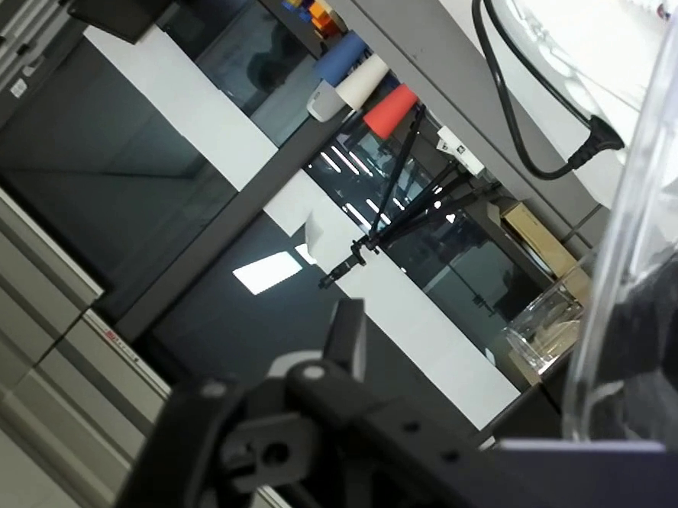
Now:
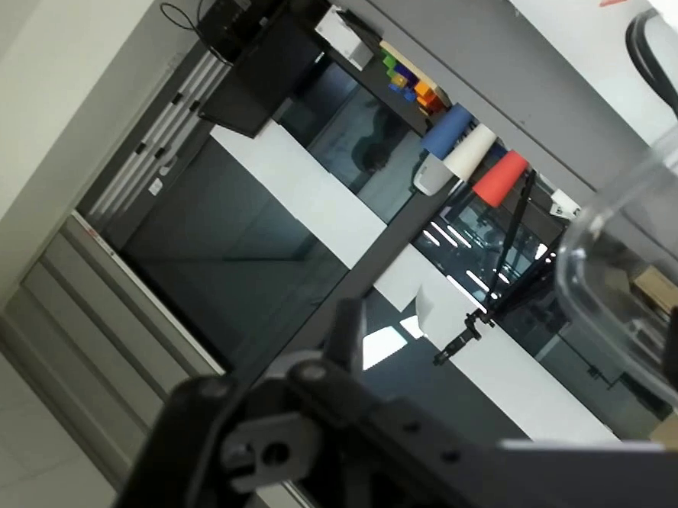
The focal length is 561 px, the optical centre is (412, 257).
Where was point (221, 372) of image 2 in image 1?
[100, 291]
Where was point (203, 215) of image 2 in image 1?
[76, 124]
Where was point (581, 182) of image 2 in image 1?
[465, 121]
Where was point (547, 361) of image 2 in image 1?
[435, 292]
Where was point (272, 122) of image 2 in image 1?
[155, 28]
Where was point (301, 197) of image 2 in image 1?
[187, 113]
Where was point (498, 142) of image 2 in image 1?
[390, 73]
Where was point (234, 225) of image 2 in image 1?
[112, 137]
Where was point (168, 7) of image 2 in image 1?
out of view
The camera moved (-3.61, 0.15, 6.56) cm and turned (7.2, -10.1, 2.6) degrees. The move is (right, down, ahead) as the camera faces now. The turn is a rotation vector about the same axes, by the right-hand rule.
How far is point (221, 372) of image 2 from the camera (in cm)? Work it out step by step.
In image 1: (100, 291)
Lens distortion: small
Without the rotation = (100, 291) rotated by (-7.2, 10.1, -2.6) degrees = (218, 369)
Parallax in x = 218 - 221 = -3 px, too small to triangulate
Depth ≈ 240.2 cm
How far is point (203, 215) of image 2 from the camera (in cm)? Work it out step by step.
In image 1: (76, 124)
Lens distortion: small
Without the rotation = (76, 124) rotated by (-7.2, 10.1, -2.6) degrees = (200, 216)
Parallax in x = 200 - 203 = -3 px, too small to triangulate
Depth ≈ 241.3 cm
